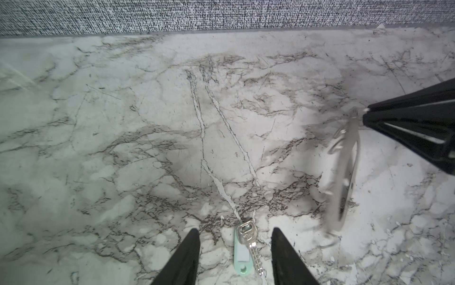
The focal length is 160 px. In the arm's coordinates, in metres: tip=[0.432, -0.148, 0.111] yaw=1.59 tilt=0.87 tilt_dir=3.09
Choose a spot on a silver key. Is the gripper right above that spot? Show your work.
Silver key: at (247, 230)
Where the gripper would land: (225, 228)
Gap right in the picture ≈ 0.026 m
Gap up in the picture ≈ -0.002 m
Picture right, in the arm's axes = (cos(yaw), sin(yaw)) = (cos(1.59), sin(1.59)) = (-0.019, 1.000)
Picture up, in the arm's axes = (-sin(yaw), cos(yaw)) = (-1.000, -0.019)
Move = gap right × picture right + gap up × picture up = 0.026 × (-0.019, 1.000) + (-0.002) × (-1.000, -0.019) = (0.002, 0.026) m
Target = tip + move = (0.432, -0.148) + (0.002, 0.026) = (0.434, -0.122) m
Distance to move = √(0.002² + 0.026²) = 0.026 m
Lined up (within 0.02 m)? 0.026 ≥ 0.02, so no
